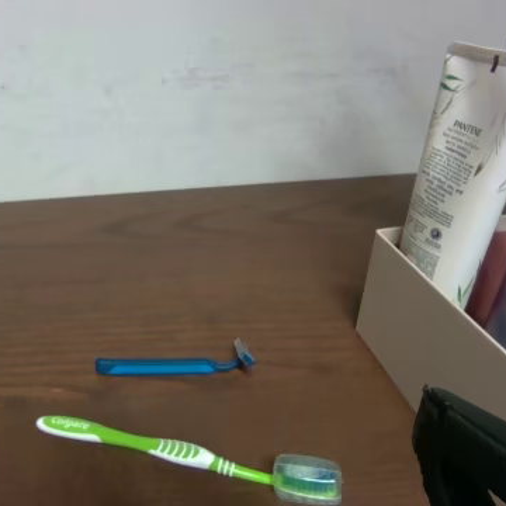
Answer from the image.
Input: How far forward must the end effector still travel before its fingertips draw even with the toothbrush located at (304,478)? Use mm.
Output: approximately 98mm
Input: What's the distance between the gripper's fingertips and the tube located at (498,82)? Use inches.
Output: approximately 9.7in
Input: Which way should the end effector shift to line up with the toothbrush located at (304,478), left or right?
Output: right
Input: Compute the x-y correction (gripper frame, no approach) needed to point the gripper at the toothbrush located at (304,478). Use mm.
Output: right: 64mm, down: 146mm
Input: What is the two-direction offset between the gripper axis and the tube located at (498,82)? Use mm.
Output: right: 161mm, up: 49mm
